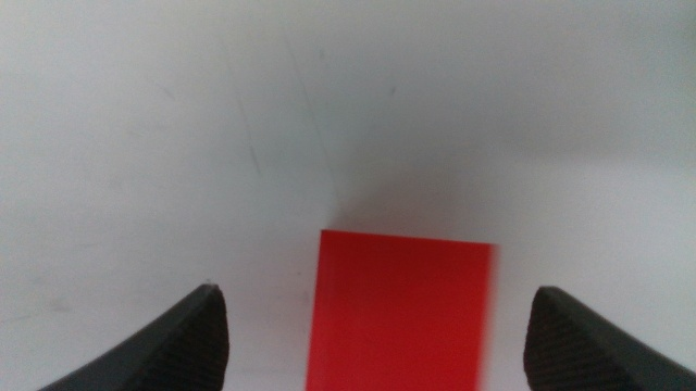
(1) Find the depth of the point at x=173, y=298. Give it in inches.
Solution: 6.6 inches.
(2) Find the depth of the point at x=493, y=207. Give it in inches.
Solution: 6.9 inches.
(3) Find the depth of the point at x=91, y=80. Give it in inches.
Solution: 6.6 inches.
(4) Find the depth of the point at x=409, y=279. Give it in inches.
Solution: 6.2 inches.
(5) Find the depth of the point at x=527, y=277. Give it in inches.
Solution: 6.9 inches.
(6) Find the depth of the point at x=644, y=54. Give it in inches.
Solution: 7.2 inches.
